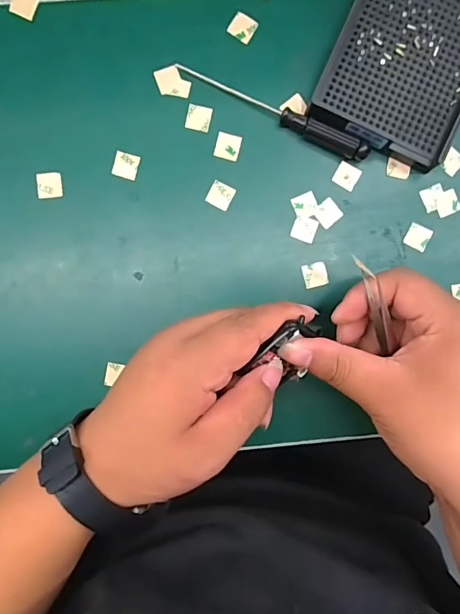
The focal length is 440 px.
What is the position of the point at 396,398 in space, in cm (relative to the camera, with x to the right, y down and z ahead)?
(8.5, 4.7, 22.3)

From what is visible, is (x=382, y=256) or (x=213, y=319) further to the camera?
(x=382, y=256)

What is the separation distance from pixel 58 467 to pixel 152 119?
21.3 centimetres

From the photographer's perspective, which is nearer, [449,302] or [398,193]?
[449,302]

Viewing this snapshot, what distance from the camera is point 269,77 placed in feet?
0.93

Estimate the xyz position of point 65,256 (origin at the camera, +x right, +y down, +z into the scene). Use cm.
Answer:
(-10.7, -3.3, 29.4)

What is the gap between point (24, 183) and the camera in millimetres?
291

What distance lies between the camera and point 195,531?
0.29 m

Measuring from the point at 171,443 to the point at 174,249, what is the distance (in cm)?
12.8

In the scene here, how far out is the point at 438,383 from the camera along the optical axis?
0.704ft

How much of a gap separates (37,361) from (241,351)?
0.488 ft

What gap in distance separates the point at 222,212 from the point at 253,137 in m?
0.05

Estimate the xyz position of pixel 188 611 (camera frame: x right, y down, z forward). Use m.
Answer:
(-0.022, 0.162, 0.240)

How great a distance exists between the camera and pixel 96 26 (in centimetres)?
28.5

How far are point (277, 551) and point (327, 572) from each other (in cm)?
3.2

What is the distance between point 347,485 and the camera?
0.36 metres

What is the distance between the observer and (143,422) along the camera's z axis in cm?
22.1

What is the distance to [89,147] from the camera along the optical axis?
0.946ft

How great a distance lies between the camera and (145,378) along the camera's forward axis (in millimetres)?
225

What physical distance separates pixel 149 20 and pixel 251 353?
22.4 centimetres

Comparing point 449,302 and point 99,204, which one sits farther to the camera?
point 99,204
